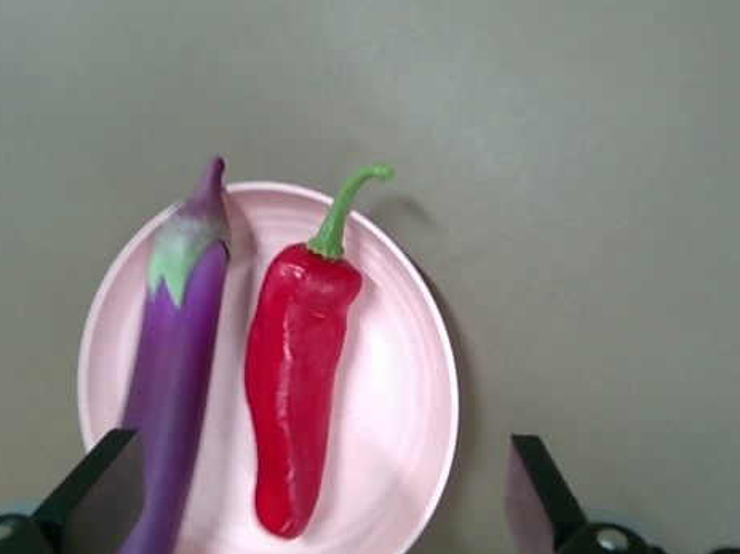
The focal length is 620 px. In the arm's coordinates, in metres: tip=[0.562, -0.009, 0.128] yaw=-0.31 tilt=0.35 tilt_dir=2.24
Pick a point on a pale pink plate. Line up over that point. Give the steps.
Pale pink plate: pixel (400, 390)
Spot straight below the gripper: (422, 398)
Error right in the picture ≈ -0.011 m
Error up in the picture ≈ 0.003 m
Picture right, in the arm's axes = (cos(yaw), sin(yaw)) = (cos(-0.31), sin(-0.31)) = (0.952, -0.305)
Picture up, in the arm's axes = (-sin(yaw), cos(yaw)) = (0.305, 0.952)
Move = error right × picture right + error up × picture up = -0.011 × (0.952, -0.305) + 0.003 × (0.305, 0.952) = (-0.010, 0.006) m
Target = tip + move = (0.562, -0.009) + (-0.010, 0.006) = (0.552, -0.003) m
Distance to move = √((-0.010)² + 0.006²) = 0.012 m
Lined up to begin with (within 0.02 m)? 0.012 < 0.02, so yes
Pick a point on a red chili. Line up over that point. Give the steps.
Red chili: pixel (296, 390)
Spot straight below the gripper: (422, 398)
Error right in the picture ≈ -0.050 m
Error up in the picture ≈ 0.006 m
Picture right, in the arm's axes = (cos(yaw), sin(yaw)) = (cos(-0.31), sin(-0.31)) = (0.952, -0.305)
Picture up, in the arm's axes = (-sin(yaw), cos(yaw)) = (0.305, 0.952)
Move = error right × picture right + error up × picture up = -0.050 × (0.952, -0.305) + 0.006 × (0.305, 0.952) = (-0.046, 0.021) m
Target = tip + move = (0.562, -0.009) + (-0.046, 0.021) = (0.516, 0.012) m
Distance to move = √((-0.046)² + 0.021²) = 0.051 m
Lined up to begin with (within 0.02 m)? 0.051 ≥ 0.02, so no
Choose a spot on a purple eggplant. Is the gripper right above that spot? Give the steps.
Purple eggplant: pixel (176, 358)
Spot straight below the gripper: (422, 398)
Error right in the picture ≈ -0.102 m
Error up in the picture ≈ 0.020 m
Picture right, in the arm's axes = (cos(yaw), sin(yaw)) = (cos(-0.31), sin(-0.31)) = (0.952, -0.305)
Picture up, in the arm's axes = (-sin(yaw), cos(yaw)) = (0.305, 0.952)
Move = error right × picture right + error up × picture up = -0.102 × (0.952, -0.305) + 0.020 × (0.305, 0.952) = (-0.091, 0.050) m
Target = tip + move = (0.562, -0.009) + (-0.091, 0.050) = (0.471, 0.041) m
Distance to move = √((-0.091)² + 0.050²) = 0.104 m
Lined up (within 0.02 m)? 0.104 ≥ 0.02, so no
